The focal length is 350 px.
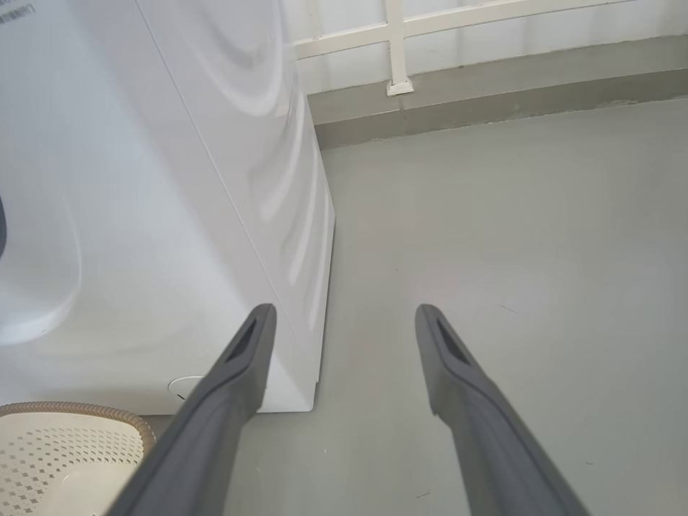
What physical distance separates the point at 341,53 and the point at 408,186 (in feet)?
1.76

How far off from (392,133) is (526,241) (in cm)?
52.8

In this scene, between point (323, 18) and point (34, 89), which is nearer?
point (34, 89)

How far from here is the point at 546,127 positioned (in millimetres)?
901

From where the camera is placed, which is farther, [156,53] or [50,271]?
[50,271]

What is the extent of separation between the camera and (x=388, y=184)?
0.85 meters

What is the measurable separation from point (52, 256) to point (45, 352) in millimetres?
151

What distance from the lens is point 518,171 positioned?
0.79 metres

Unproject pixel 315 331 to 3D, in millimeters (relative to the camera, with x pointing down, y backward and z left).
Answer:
(106, -497, 41)

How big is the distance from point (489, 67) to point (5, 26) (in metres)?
1.18

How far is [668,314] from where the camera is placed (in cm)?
47.3

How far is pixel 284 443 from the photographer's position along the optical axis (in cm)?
44.0

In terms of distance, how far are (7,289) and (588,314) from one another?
69.7cm

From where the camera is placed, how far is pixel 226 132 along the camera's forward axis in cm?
28.9

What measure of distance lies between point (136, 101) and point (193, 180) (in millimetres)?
57

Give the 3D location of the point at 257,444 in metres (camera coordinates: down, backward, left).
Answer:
(0.250, -0.445, 0.115)

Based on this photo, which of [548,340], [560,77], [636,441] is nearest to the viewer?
[636,441]

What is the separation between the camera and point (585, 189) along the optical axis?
0.70 meters

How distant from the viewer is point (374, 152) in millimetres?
974

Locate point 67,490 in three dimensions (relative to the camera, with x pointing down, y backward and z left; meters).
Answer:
(0.318, -0.433, 0.380)

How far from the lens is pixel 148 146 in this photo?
0.648ft

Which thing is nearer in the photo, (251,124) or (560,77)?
(251,124)

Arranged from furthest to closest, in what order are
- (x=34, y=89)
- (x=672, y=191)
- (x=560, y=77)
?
1. (x=560, y=77)
2. (x=672, y=191)
3. (x=34, y=89)
